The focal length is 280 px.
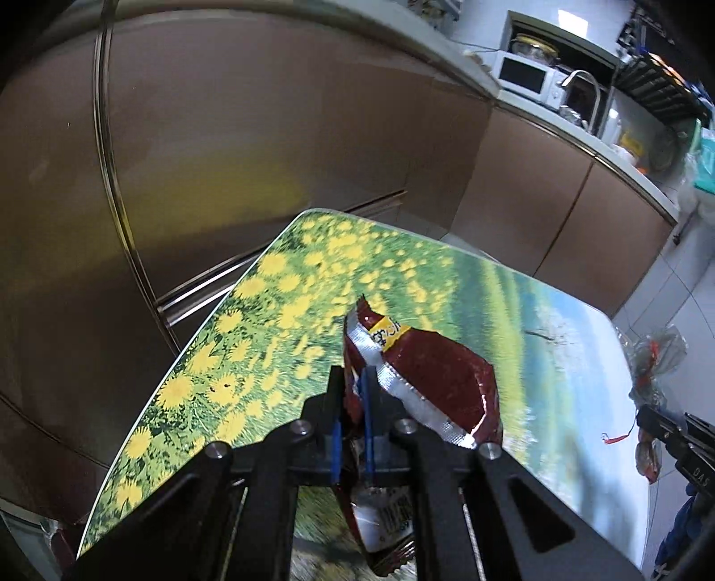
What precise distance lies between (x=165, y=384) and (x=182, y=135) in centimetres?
22.1

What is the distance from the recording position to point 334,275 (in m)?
0.300

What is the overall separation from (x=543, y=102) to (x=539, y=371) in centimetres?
132.1

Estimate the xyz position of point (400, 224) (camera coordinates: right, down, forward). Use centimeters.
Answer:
(12.4, -20.2, 69.9)

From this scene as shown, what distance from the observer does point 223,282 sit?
32.7cm

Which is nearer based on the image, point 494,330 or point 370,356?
point 370,356

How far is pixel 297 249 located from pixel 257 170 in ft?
0.354

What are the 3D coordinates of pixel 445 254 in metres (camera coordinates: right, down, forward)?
(0.130, -0.066, 0.367)

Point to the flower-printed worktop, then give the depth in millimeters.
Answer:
(277,313), 251 millimeters

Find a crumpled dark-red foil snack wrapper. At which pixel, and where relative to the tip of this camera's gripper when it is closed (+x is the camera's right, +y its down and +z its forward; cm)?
(428, 380), offset (3.3, 0.0, -1.7)

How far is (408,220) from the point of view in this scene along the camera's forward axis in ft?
2.410

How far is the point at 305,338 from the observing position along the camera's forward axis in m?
0.237

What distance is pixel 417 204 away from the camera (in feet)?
2.376

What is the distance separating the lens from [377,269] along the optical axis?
12.54 inches

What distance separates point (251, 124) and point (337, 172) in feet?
0.600

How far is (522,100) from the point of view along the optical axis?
67.1 cm

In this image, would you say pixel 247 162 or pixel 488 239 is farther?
pixel 488 239

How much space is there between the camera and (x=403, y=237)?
377mm

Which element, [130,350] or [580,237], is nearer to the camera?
[130,350]
